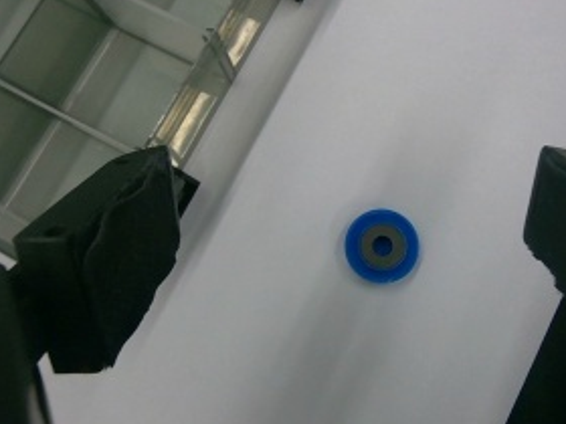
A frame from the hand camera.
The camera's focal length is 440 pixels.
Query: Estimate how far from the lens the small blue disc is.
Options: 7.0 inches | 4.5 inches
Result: 7.0 inches
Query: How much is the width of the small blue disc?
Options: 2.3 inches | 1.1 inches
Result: 1.1 inches
